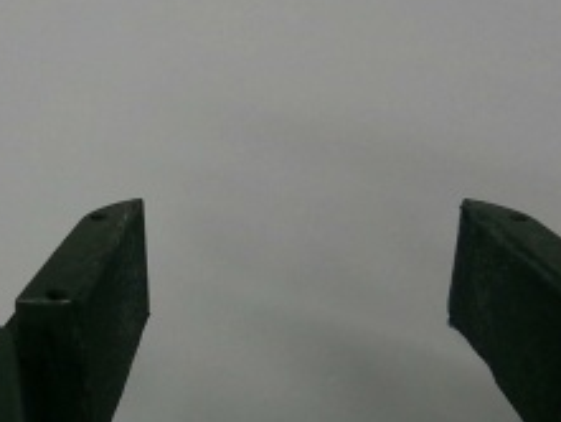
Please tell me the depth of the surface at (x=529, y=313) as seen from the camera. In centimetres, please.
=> 7.9 centimetres or so.
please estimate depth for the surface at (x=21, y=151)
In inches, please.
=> 6.4 inches, roughly.
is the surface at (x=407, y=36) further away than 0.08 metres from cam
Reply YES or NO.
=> YES
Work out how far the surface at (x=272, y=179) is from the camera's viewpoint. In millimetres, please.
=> Somewhere near 157 millimetres.
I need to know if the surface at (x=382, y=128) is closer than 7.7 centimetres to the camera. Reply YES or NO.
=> NO
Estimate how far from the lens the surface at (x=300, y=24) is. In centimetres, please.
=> Roughly 19.8 centimetres from the viewpoint.
